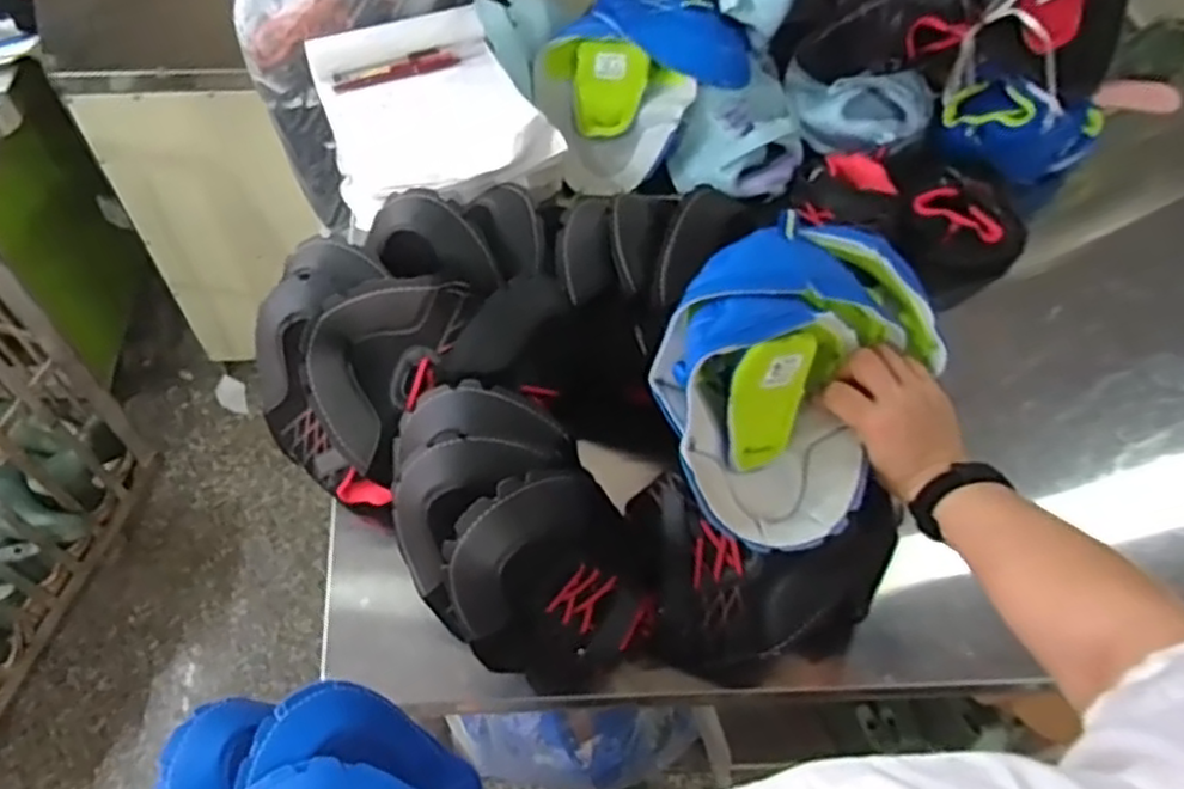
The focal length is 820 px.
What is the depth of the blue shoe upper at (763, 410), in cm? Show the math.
Endpoints: (881, 236), (710, 522)
Real size ~ 24.4 cm
Apparent size = sqrt((881 - 710)**2 + (522 - 236)**2) = 333 px
Distance = focal length * real size / apparent size = 820 * 24.4 / 333 = 60.1 cm
